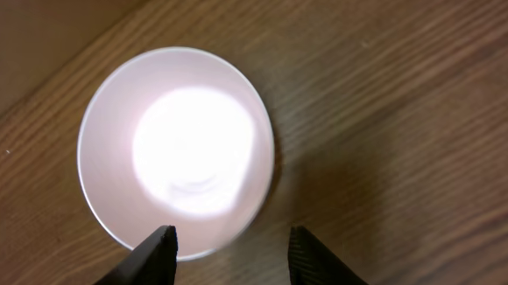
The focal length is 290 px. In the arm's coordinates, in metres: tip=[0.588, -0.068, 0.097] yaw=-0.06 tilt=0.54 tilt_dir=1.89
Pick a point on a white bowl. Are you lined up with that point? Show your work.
White bowl: pixel (174, 149)
Going straight down, the gripper lands at: (257, 204)
Gap right in the image ≈ -0.060 m
Gap up in the image ≈ 0.034 m
Image right, in the arm's axes = (cos(yaw), sin(yaw)) = (cos(-0.06), sin(-0.06)) = (0.998, -0.060)
Image up, in the arm's axes = (-sin(yaw), cos(yaw)) = (0.060, 0.998)
Move = gap right × image right + gap up × image up = -0.060 × (0.998, -0.060) + 0.034 × (0.060, 0.998) = (-0.058, 0.038) m
Target = tip + move = (0.588, -0.068) + (-0.058, 0.038) = (0.530, -0.030) m
Length of the move = √((-0.058)² + 0.038²) = 0.069 m
Lined up (within 0.02 m)? 0.069 ≥ 0.02, so no
